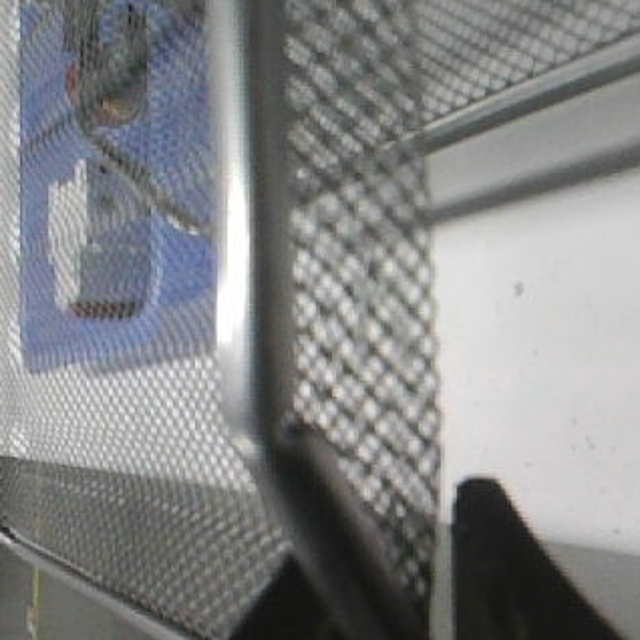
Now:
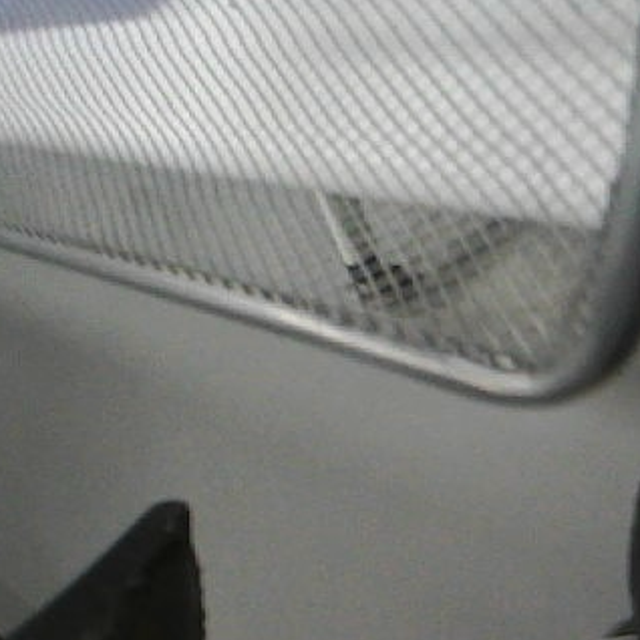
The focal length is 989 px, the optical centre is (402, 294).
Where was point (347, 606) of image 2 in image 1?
out of view
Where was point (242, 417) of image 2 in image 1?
hidden
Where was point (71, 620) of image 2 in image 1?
on the gripper
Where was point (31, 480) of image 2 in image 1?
out of view
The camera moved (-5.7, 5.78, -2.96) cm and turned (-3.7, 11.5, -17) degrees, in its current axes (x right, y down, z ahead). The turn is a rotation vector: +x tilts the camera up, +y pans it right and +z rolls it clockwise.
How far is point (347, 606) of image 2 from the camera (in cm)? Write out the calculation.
In image 1: out of view, so can't triangulate
Depth ≈ 122.9 cm
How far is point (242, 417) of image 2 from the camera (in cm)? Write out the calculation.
In image 1: hidden, so can't triangulate
Depth ≈ 142.4 cm
